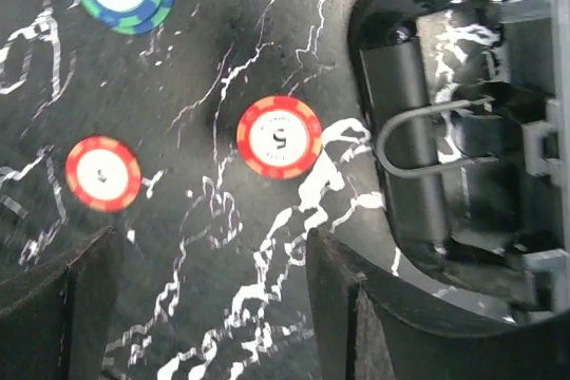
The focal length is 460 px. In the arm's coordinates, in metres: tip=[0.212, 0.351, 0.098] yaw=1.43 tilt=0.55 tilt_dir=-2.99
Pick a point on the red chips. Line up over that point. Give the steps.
Red chips: pixel (280, 136)
Spot straight below the gripper: (245, 165)
Gap right in the image: about 0.016 m
Gap up in the image: about 0.014 m
Image right, in the arm's axes = (cos(yaw), sin(yaw)) = (cos(1.43), sin(1.43)) = (0.140, 0.990)
Image up, in the arm's axes = (-sin(yaw), cos(yaw)) = (-0.990, 0.140)
Move = gap right * image right + gap up * image up = 0.016 * (0.140, 0.990) + 0.014 * (-0.990, 0.140) = (-0.012, 0.018) m
Goal = tip + move = (0.212, 0.351) + (-0.012, 0.018) = (0.200, 0.369) m
Length of the move = sqrt((-0.012)^2 + 0.018^2) = 0.022 m
Lined up before moving (within 0.02 m)? 0.022 >= 0.02, so no
